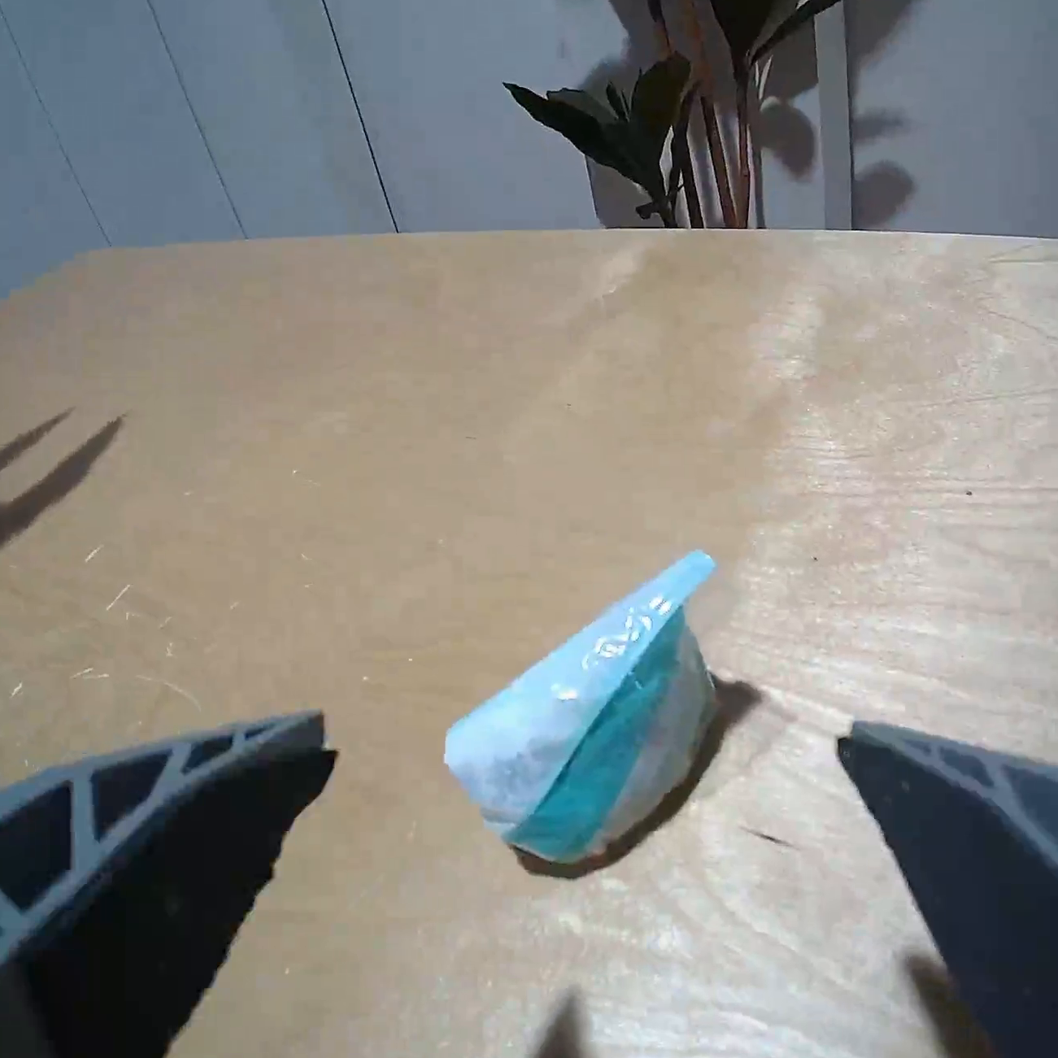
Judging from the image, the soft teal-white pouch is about 6.8 centimetres long.
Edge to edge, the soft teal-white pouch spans 4.7 centimetres.
